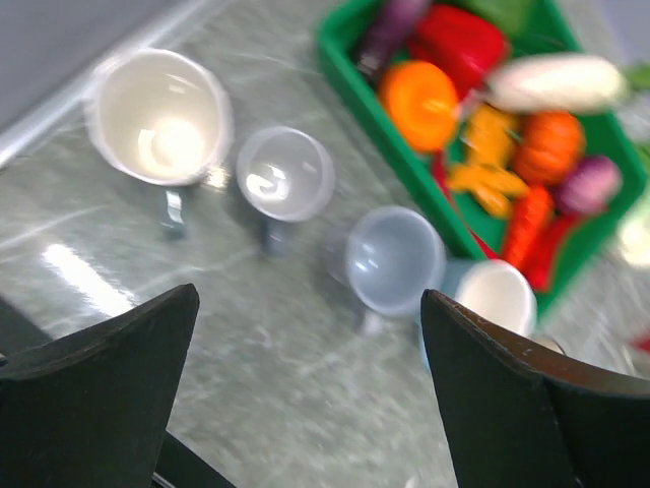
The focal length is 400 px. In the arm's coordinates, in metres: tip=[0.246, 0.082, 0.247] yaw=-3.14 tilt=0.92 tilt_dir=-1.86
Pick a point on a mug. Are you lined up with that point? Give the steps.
Mug: at (387, 256)
Where the gripper would land if lowered straight down: (228, 260)
Gap right in the image ≈ 0.136 m
Gap up in the image ≈ 0.006 m
Image right, in the arm's axes = (cos(yaw), sin(yaw)) = (cos(-3.14), sin(-3.14)) = (-1.000, -0.002)
Image up, in the arm's axes = (-sin(yaw), cos(yaw)) = (0.002, -1.000)
Move = gap right * image right + gap up * image up = 0.136 * (-1.000, -0.002) + 0.006 * (0.002, -1.000) = (-0.136, -0.006) m
New position = tip + move = (0.246, 0.082) + (-0.136, -0.006) = (0.110, 0.076) m
Length of the move = sqrt((-0.136)^2 + (-0.006)^2) = 0.136 m
Lined up (within 0.02 m)? 0.136 >= 0.02, so no
